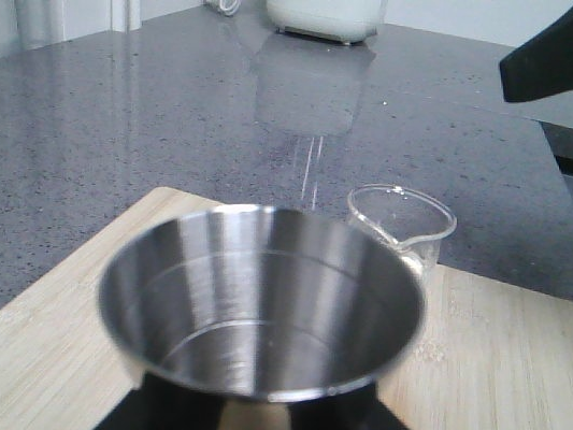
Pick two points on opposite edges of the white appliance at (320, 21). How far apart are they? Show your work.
Physical size ~ 18.9 cm
Edges: (273, 21), (382, 21)
Size in pixels = 382 - 273 = 109 px
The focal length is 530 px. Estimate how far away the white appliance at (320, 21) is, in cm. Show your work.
Distance from the camera = focal length * physical size / size in pixels = 530 * 18.9 / 109 = 91.9 cm
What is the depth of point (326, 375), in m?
0.101
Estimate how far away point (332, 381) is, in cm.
9.8
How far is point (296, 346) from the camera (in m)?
0.100
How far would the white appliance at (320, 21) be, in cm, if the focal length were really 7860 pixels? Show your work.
Distance from the camera = focal length * physical size / size in pixels = 7860 * 18.9 / 109 = 1362.9 cm
